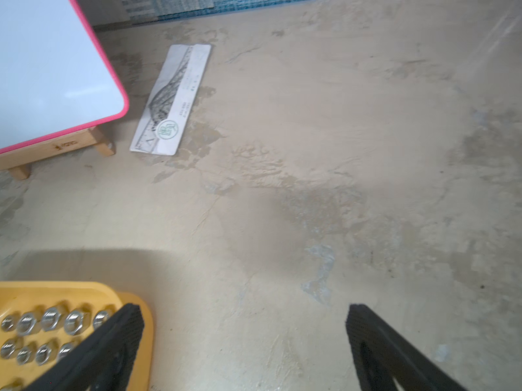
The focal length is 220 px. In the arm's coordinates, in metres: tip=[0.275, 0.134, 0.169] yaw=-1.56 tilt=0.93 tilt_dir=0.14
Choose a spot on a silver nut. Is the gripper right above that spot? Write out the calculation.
Silver nut: at (77, 321)
Spot straight below the gripper: (269, 314)
Offset right in the picture ≈ -0.233 m
Offset up in the picture ≈ -0.009 m
Picture right, in the arm's axes = (cos(yaw), sin(yaw)) = (cos(-1.56), sin(-1.56)) = (0.011, -1.000)
Picture up, in the arm's axes = (-sin(yaw), cos(yaw)) = (1.000, 0.011)
Move = offset right * picture right + offset up * picture up = -0.233 * (0.011, -1.000) + (-0.009) * (1.000, 0.011) = (-0.012, 0.233) m
New position = tip + move = (0.275, 0.134) + (-0.012, 0.233) = (0.263, 0.367) m
Length of the move = sqrt((-0.012)^2 + 0.233^2) = 0.233 m
Lined up (within 0.02 m)? 0.233 >= 0.02, so no
